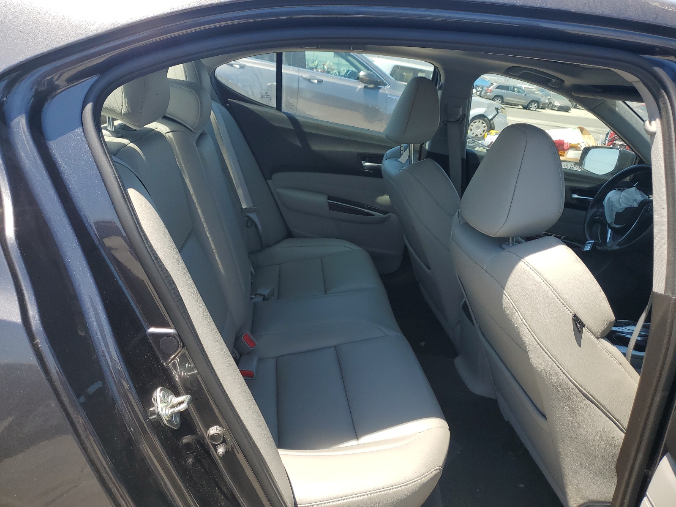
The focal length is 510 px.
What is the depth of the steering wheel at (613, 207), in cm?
197.0
